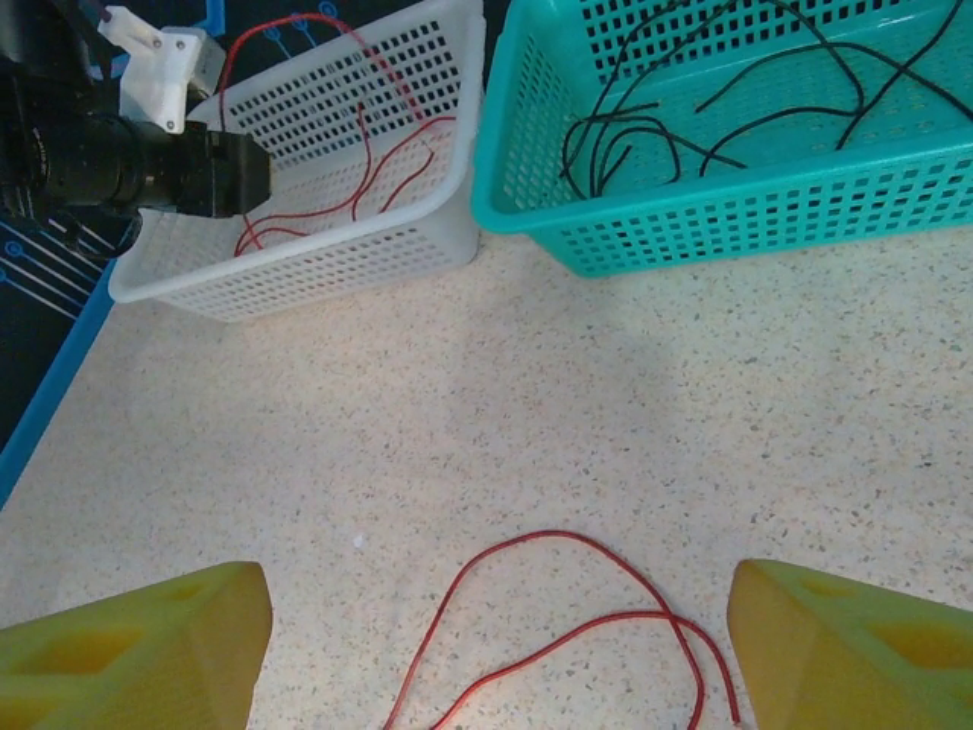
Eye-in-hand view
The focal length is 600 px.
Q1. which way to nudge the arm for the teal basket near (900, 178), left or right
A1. Right

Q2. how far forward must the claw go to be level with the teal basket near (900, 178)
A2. Approx. 24.1cm

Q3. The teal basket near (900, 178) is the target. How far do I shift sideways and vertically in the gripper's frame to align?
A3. 20.4cm right, then 2.8cm up

